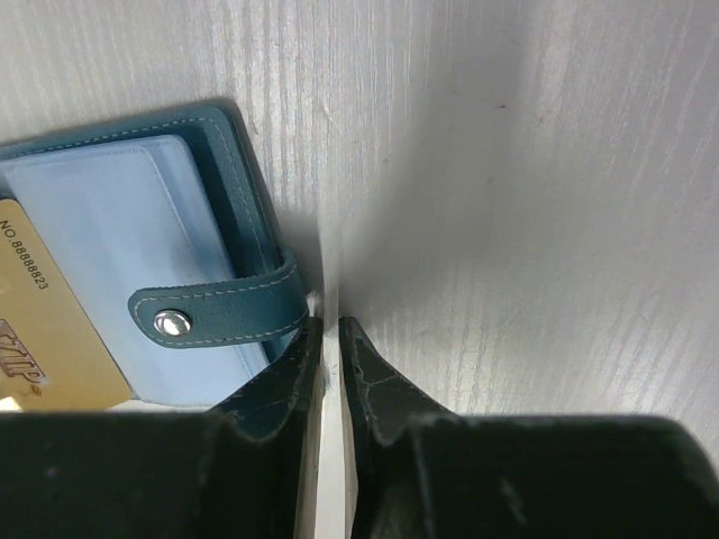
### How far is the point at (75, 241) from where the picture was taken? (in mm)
around 137 mm

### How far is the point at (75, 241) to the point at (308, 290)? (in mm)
around 69 mm

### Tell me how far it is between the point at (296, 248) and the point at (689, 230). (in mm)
around 98 mm

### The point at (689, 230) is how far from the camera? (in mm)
around 118 mm

